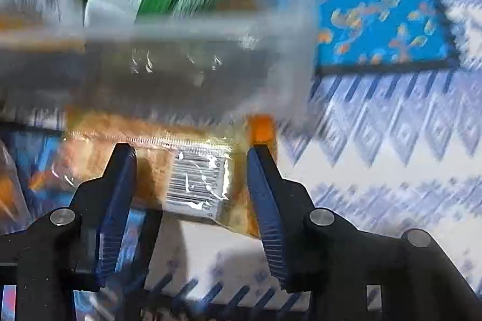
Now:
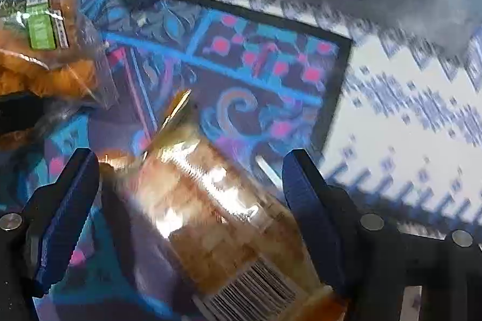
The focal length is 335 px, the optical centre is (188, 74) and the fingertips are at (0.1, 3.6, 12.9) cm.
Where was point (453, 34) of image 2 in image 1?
[290, 109]
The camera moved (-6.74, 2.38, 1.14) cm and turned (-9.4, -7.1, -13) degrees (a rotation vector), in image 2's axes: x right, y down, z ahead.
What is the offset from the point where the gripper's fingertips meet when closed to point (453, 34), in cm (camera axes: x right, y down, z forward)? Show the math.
In image 1: (290, 109)
Lens distortion: too large to triangulate
Estimated depth ≈ 12.0 cm
Right of the camera ≈ 12.5 cm
Down from the camera ≈ -1.9 cm
From the fingertips = (right, down, depth) − fingertips = (12.5, -1.9, 12.0) − (0.1, 3.6, 12.9) = (12.4, -5.5, -0.9) cm
Between the fingers? no
